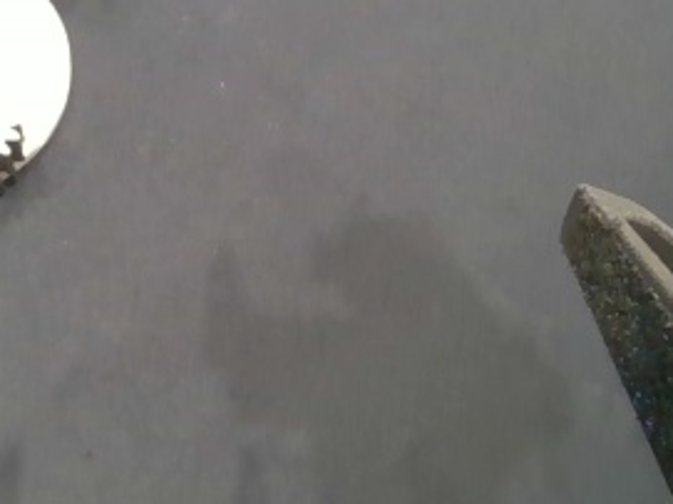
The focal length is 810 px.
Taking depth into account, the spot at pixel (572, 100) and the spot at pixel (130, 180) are 242 millimeters apart.
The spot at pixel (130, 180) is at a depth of 387 millimeters.
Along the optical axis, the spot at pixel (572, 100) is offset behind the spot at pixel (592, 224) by 337 millimeters.
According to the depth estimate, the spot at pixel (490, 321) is 415 millimeters from the camera.
